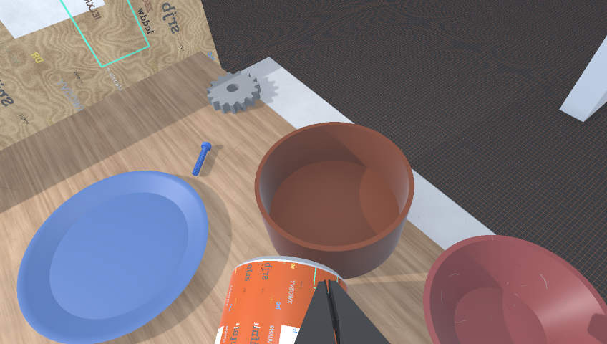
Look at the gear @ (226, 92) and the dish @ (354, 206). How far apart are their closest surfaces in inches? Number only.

4.0

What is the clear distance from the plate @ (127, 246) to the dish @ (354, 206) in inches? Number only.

1.8

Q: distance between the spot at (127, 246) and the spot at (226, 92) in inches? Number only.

7.3

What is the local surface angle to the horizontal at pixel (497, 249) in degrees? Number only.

55

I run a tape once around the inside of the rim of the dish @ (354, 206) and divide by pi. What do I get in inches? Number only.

4.2

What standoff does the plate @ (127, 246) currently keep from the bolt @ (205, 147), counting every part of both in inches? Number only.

0.5

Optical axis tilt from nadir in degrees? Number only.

38

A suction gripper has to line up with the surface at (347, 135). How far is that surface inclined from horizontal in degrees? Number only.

89

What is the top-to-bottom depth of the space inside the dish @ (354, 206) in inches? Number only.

1.7

